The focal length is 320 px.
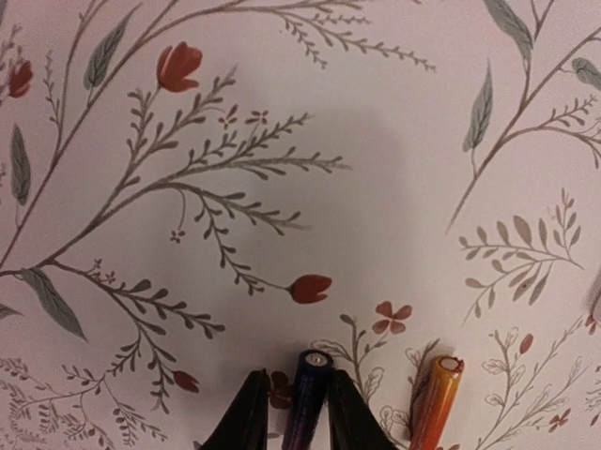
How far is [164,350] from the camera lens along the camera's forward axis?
0.10m

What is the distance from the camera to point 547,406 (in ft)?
0.30

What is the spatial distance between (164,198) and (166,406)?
79 mm

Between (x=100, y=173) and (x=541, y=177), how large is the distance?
0.14m

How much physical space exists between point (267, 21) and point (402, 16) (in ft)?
0.13

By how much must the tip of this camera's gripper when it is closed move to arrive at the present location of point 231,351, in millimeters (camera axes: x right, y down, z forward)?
(-21, -11, 2)

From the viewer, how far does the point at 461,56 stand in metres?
0.08

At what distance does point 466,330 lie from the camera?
8.9cm

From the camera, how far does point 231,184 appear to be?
86 millimetres

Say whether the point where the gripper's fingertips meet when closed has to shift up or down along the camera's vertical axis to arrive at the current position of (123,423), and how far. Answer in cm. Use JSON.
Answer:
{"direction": "down", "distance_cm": 3.5}

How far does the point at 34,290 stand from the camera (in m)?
0.10

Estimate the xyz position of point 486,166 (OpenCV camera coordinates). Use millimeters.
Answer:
(54, -15, 80)

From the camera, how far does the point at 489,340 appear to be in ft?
0.29

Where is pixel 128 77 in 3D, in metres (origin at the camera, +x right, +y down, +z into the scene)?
(-0.052, -0.044, 0.082)

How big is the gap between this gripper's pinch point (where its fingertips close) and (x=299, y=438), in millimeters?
24

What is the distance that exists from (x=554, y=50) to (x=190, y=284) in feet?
0.46

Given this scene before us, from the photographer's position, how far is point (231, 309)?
0.09 metres

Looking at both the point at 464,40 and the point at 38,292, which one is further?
the point at 38,292

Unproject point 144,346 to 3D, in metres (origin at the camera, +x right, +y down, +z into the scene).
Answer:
(-0.053, 0.044, 0.097)

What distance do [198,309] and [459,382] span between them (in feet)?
0.30

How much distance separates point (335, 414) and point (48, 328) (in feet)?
0.38

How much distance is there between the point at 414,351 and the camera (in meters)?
0.09

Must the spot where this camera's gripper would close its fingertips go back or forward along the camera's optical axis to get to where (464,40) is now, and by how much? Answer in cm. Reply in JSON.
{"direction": "back", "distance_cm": 1.8}

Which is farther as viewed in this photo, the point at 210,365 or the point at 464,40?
the point at 210,365
